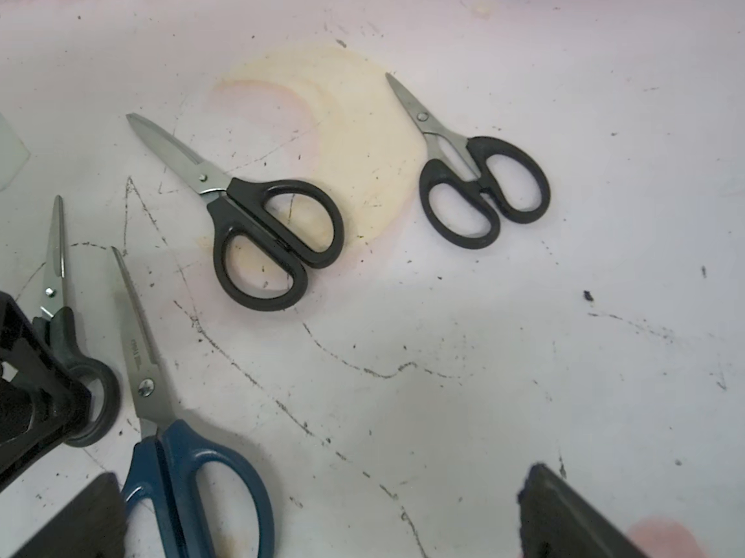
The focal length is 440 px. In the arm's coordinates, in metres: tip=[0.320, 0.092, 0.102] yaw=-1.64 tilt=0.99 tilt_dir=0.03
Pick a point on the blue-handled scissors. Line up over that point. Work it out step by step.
Blue-handled scissors: at (169, 453)
Where the gripper would land: (353, 501)
Offset right in the image ≈ -0.075 m
Offset up in the image ≈ 0.015 m
Image right, in the arm's axes = (cos(yaw), sin(yaw)) = (cos(-1.64), sin(-1.64)) = (-0.069, -0.998)
Image up, in the arm's axes = (-sin(yaw), cos(yaw)) = (0.998, -0.069)
Move = offset right * image right + offset up * image up = -0.075 * (-0.069, -0.998) + 0.015 * (0.998, -0.069) = (0.020, 0.074) m
New position = tip + move = (0.320, 0.092) + (0.020, 0.074) = (0.340, 0.166) m
Length of the move = sqrt(0.020^2 + 0.074^2) = 0.077 m
Already lined up (within 0.02 m)? 0.077 >= 0.02, so no
